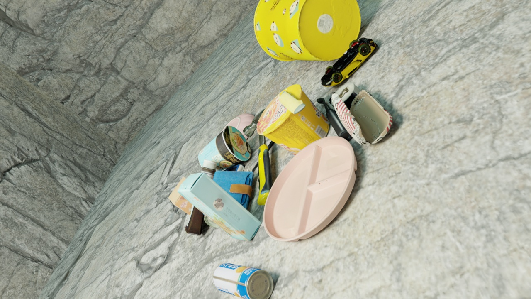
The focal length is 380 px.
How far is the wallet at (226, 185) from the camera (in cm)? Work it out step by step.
Edges: (212, 179), (253, 179)
Real span ~ 9.7 cm
Span in the image = 253 - 212 = 41 px
Distance = focal length * real span / span in the image = 380 * 9.7 / 41 = 89.9 cm
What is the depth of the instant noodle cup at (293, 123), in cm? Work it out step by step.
Edges: (278, 93), (316, 140)
Real span ~ 13.3 cm
Span in the image = sqrt((316 - 278)**2 + (140 - 93)**2) = 60 px
Distance = focal length * real span / span in the image = 380 * 13.3 / 60 = 84.2 cm
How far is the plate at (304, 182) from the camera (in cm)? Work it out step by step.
Edges: (349, 142), (272, 238)
Real span ~ 23.3 cm
Span in the image = sqrt((349 - 272)**2 + (238 - 142)**2) = 123 px
Distance = focal length * real span / span in the image = 380 * 23.3 / 123 = 72.0 cm
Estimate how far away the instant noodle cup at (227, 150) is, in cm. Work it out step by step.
Edges: (202, 168), (240, 131)
Real span ~ 14.9 cm
Span in the image = sqrt((240 - 202)**2 + (168 - 131)**2) = 53 px
Distance = focal length * real span / span in the image = 380 * 14.9 / 53 = 106.8 cm
